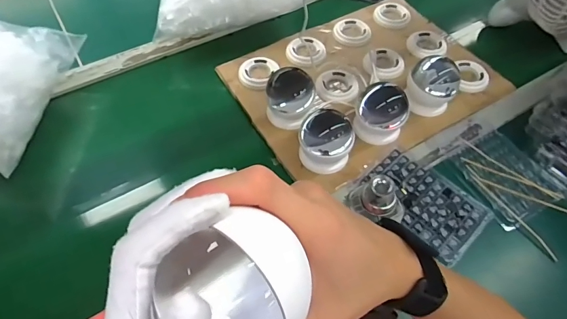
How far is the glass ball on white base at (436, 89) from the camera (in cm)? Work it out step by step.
Endpoints: (432, 55), (432, 116)
True size ≈ 9.7 cm
Apparent size = 116 - 55 = 61 px
Focal length ≈ 390 px
Distance = focal length * true size / apparent size = 390 * 9.7 / 61 = 62.0 cm
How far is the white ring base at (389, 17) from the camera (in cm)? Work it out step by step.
Endpoints: (372, 15), (410, 15)
True size ≈ 7.5 cm
Apparent size = 410 - 372 = 38 px
Distance = focal length * true size / apparent size = 390 * 7.5 / 38 = 77.0 cm
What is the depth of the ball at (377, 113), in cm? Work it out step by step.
Endpoints: (381, 81), (381, 145)
True size ≈ 9.5 cm
Apparent size = 145 - 81 = 64 px
Distance = focal length * true size / apparent size = 390 * 9.5 / 64 = 57.9 cm
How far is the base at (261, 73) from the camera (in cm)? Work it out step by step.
Endpoints: (238, 68), (279, 68)
True size ≈ 7.1 cm
Apparent size = 279 - 238 = 41 px
Distance = focal length * true size / apparent size = 390 * 7.1 / 41 = 67.5 cm
